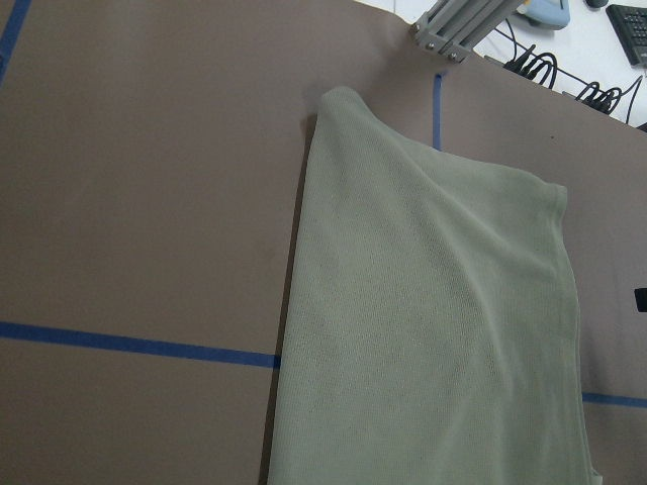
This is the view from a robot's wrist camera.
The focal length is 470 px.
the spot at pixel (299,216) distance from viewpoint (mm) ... 414
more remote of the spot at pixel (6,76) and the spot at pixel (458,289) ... spot at pixel (458,289)
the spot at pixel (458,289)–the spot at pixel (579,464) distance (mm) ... 214
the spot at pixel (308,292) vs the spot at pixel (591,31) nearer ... spot at pixel (308,292)
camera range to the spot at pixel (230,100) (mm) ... 416
